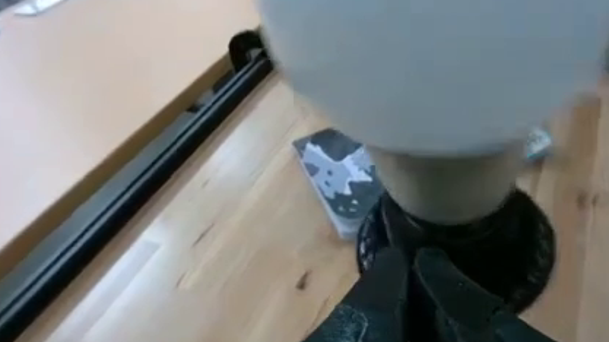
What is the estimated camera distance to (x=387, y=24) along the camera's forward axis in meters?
0.07

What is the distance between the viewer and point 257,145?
0.54 metres

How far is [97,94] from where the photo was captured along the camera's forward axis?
741 mm

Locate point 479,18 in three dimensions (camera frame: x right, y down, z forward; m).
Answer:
(0.024, -0.021, 0.063)

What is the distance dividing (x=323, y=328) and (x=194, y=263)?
376 mm

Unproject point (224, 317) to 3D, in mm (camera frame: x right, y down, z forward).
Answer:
(-61, 114, 374)

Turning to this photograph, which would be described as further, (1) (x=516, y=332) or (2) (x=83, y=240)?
(2) (x=83, y=240)

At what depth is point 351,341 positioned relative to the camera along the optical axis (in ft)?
0.20

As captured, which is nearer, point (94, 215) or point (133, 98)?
point (94, 215)

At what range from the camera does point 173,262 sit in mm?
433

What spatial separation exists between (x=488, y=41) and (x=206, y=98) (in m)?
0.69

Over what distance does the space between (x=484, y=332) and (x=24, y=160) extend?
0.69 m

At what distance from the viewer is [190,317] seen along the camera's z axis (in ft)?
1.25

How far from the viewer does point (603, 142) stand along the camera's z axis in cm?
41.5

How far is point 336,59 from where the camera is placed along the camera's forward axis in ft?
0.23

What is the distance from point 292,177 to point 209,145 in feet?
0.41

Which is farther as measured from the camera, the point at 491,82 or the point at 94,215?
the point at 94,215
